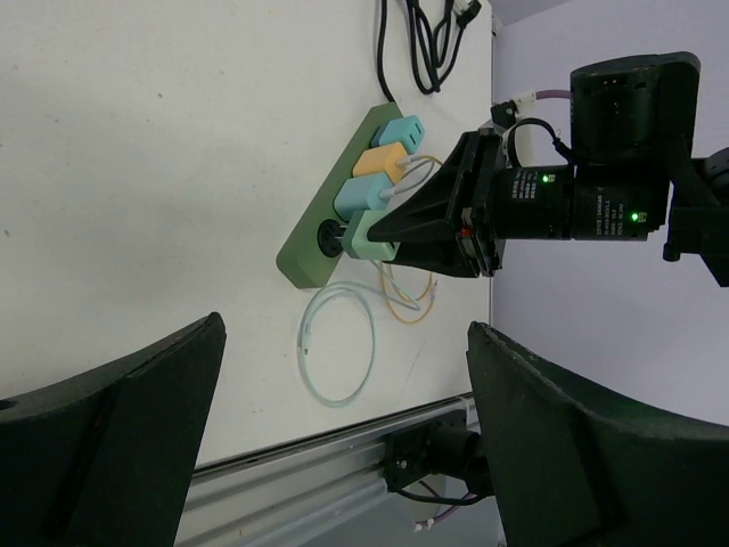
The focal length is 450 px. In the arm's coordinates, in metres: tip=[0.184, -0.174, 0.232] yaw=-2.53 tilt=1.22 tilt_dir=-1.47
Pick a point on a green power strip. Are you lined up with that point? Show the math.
Green power strip: pixel (302, 261)
Where the gripper would land if it went straight down: (78, 316)
Gap right in the image ≈ 0.168 m
Gap up in the image ≈ 0.050 m
Image right, in the arm's axes = (cos(yaw), sin(yaw)) = (cos(-2.53), sin(-2.53)) = (-0.819, -0.574)
Image up, in the arm's axes = (-sin(yaw), cos(yaw)) = (0.574, -0.819)
Move = gap right × image right + gap up × image up = 0.168 × (-0.819, -0.574) + 0.050 × (0.574, -0.819) = (-0.109, -0.137) m
New position = tip + move = (0.184, -0.174) + (-0.109, -0.137) = (0.075, -0.311) m
Length of the move = √((-0.109)² + (-0.137)²) = 0.175 m
Lined up (within 0.02 m)? 0.175 ≥ 0.02, so no
